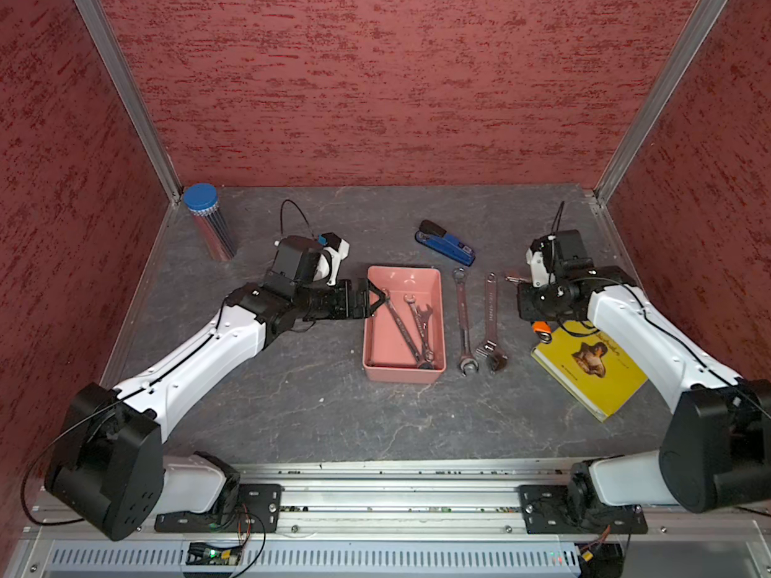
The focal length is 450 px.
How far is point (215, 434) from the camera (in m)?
0.835
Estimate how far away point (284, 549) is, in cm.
72.2
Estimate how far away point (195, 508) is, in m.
0.613
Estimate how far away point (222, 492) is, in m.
0.649
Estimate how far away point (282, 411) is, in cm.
86.1
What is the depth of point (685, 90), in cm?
96.6
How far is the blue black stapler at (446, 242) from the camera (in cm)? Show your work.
True span ≈ 15.1 cm
Endpoints: (418, 228), (475, 257)
Apparent span = √((475 − 418)² + (257 − 228)²) = 64 px
Distance = focal length × true span ÷ apparent span = 450 × 15.1 ÷ 64 = 106.2 cm
